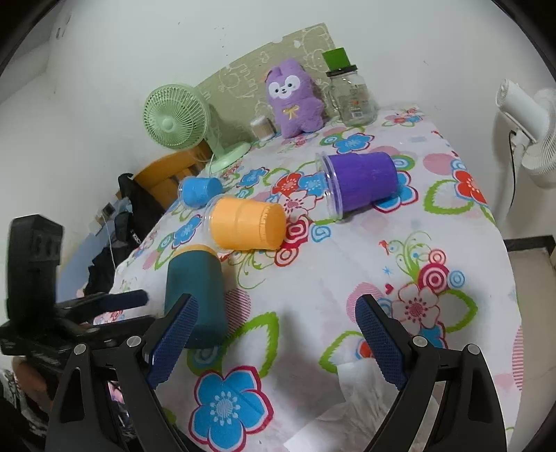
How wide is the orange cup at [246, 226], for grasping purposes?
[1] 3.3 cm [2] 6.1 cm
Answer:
2
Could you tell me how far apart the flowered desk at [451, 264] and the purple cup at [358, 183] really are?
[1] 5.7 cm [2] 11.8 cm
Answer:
2
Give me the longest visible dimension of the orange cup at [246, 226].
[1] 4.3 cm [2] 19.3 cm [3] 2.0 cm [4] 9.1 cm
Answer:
4
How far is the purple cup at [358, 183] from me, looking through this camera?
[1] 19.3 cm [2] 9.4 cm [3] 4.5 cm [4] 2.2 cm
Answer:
1
